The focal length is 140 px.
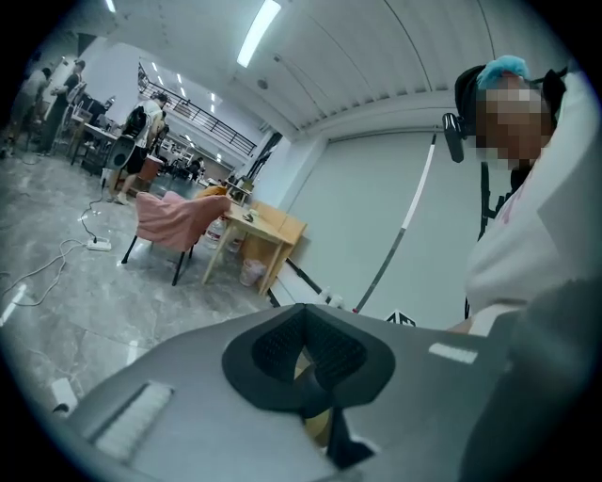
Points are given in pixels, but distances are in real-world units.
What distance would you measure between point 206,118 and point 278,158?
408.6 cm

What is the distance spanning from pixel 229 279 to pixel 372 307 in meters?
1.534

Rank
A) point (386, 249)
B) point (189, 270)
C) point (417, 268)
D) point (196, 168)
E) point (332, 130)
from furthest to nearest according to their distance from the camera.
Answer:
point (196, 168)
point (332, 130)
point (189, 270)
point (386, 249)
point (417, 268)

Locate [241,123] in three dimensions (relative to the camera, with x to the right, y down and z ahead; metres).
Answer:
(-2.492, -4.578, 4.559)

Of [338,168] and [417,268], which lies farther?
[338,168]

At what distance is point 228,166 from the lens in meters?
5.100

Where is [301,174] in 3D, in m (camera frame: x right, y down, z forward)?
(-0.025, -1.064, 2.300)

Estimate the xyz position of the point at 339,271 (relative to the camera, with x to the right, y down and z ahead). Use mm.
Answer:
(348, 335, 1319)

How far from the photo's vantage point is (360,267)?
117.9 centimetres

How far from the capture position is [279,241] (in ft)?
5.094

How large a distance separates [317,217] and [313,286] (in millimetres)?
851

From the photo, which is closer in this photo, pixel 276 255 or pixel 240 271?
pixel 276 255

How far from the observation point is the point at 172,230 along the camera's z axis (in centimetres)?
86.0

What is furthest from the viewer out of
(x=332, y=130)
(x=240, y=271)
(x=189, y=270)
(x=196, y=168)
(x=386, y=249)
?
(x=196, y=168)

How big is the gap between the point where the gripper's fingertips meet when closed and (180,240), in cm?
128.2

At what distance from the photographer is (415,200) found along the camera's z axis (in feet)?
3.331

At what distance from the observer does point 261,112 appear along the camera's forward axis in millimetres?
2447

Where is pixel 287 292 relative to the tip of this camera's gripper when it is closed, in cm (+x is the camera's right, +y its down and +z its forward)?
(-17.3, 53.5, 132.7)

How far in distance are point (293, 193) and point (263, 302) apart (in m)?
1.728

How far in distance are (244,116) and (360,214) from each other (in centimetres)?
629.3

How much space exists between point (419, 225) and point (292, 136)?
3343mm

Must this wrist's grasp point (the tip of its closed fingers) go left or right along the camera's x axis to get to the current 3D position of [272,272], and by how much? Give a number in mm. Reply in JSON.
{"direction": "left", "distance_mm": 369}

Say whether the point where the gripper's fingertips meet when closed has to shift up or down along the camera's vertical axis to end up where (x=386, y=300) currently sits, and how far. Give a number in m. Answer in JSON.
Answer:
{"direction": "down", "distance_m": 0.433}

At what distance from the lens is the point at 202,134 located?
13.296ft

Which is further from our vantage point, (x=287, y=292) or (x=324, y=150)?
(x=324, y=150)

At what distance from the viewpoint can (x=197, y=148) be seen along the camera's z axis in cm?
427.3

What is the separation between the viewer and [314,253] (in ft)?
5.308
